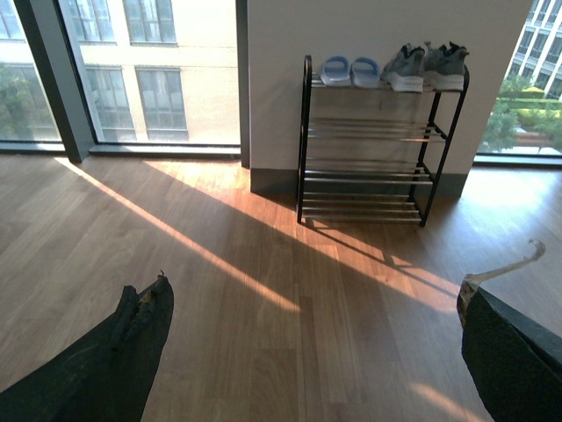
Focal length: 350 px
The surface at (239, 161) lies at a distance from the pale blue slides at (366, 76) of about 786 millimeters.
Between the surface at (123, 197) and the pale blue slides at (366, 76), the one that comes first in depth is the pale blue slides at (366, 76).
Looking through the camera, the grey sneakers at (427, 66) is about 1058 millimeters away.
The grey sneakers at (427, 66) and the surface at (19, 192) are 1616 millimeters apart.
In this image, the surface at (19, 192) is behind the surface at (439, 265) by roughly 339 millimeters.
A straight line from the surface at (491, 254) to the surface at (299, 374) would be 783 millimeters long.
